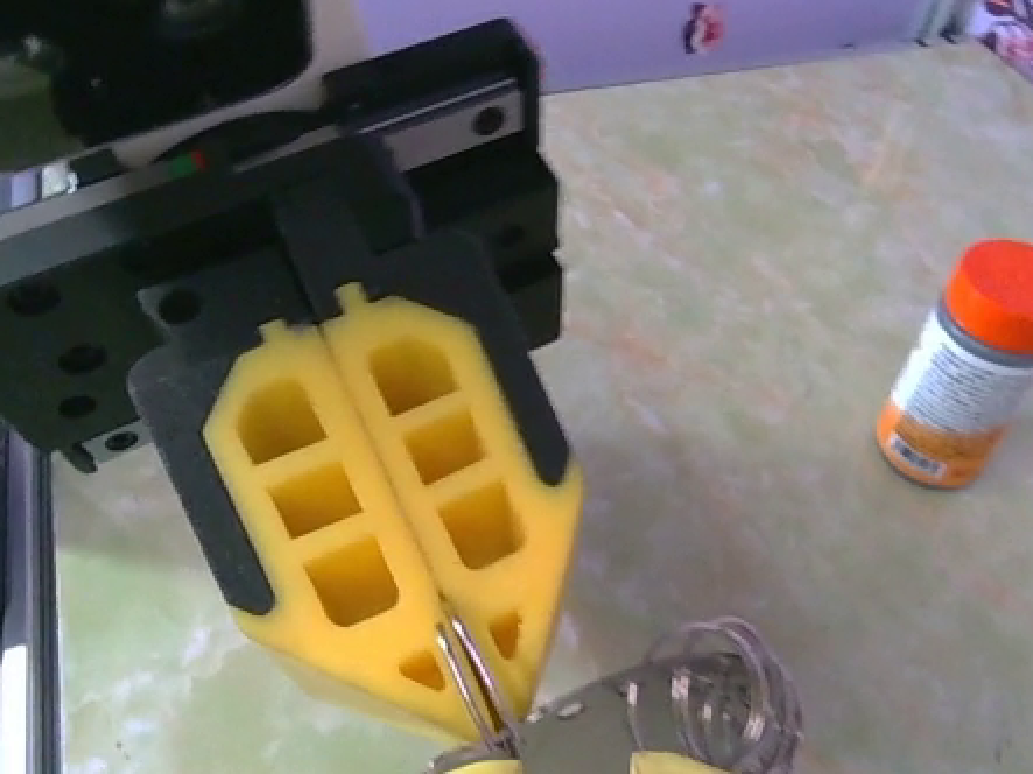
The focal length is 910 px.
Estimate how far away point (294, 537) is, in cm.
12.2
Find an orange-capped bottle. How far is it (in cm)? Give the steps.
Pixel: (1013, 301)
Endpoints: (921, 329), (1024, 393)
Span in pixels = √((1024 - 921)² + (393 - 329)²) = 121 px
Actual span ≈ 4.9 cm
Depth = focal length × actual span / span in pixels = 910 × 4.9 / 121 = 36.9 cm
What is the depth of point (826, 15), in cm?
77.2
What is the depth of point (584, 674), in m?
0.358
